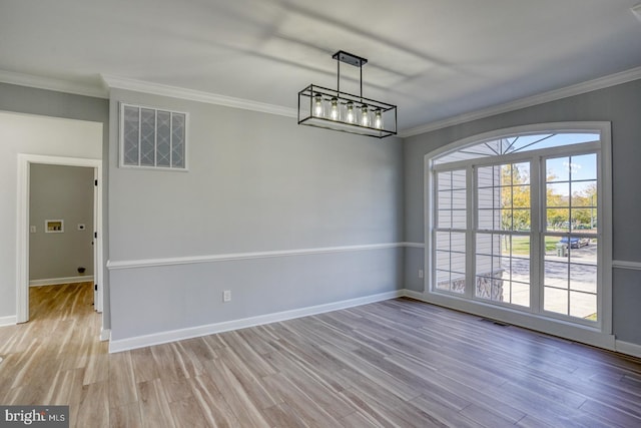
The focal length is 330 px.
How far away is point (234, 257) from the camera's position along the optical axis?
3.93 metres

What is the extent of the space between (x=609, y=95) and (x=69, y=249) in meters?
8.89

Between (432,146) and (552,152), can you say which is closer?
(552,152)

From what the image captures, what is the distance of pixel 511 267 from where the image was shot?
13.8ft

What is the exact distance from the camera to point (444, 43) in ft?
8.67

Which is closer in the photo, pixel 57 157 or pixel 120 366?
pixel 120 366

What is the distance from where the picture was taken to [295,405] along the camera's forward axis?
238 centimetres

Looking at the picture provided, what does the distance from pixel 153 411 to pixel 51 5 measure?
9.25 feet

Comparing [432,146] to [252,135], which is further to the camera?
[432,146]

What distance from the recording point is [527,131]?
392 cm

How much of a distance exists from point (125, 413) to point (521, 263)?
172 inches

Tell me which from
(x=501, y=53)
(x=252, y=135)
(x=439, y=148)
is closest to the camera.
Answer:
(x=501, y=53)

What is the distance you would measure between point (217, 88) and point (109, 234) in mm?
1880

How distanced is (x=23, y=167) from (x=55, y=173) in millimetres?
2568

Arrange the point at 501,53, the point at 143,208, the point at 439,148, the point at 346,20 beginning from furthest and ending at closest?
the point at 439,148 > the point at 143,208 > the point at 501,53 > the point at 346,20

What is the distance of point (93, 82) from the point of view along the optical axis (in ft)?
11.0

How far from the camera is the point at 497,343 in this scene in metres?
3.49

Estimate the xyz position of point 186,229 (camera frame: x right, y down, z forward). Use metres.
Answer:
(-1.50, 0.17, 3.65)

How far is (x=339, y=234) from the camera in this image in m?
4.77

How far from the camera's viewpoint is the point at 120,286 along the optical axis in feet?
10.9

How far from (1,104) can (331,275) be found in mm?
4082

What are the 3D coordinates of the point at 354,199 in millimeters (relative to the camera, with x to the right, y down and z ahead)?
(507, -212, 4930)

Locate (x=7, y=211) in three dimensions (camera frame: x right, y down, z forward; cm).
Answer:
(-396, -3, 413)
